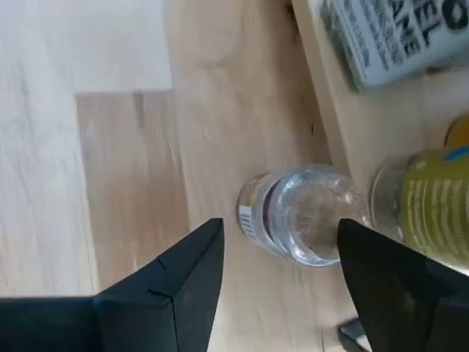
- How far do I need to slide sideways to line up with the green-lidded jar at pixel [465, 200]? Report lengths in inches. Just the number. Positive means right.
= 2.1
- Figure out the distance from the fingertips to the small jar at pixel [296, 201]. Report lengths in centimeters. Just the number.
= 1.2
